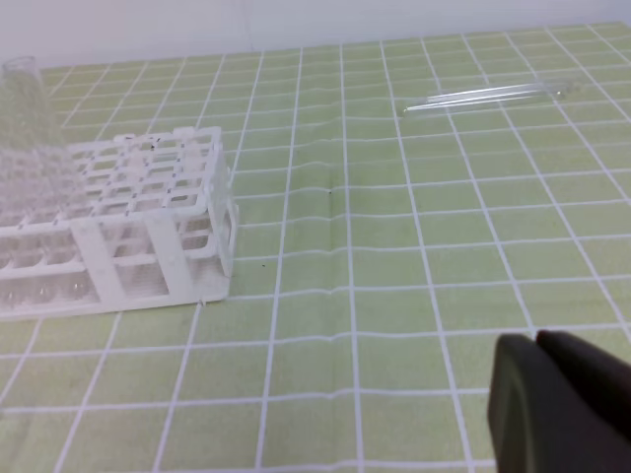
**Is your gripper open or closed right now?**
Can't tell from this view

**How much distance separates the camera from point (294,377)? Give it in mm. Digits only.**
311

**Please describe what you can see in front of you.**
A white plastic rack with a clear tube-like object standing in it is on the left of a green surface marked with a white grid, a thin clear tube lies near the back, and a blurry dark shape shows at the lower right.

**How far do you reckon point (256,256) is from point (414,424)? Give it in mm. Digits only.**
164

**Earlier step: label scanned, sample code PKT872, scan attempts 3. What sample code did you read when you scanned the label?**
The sample code was PKT872.

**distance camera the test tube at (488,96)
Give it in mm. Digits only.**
570

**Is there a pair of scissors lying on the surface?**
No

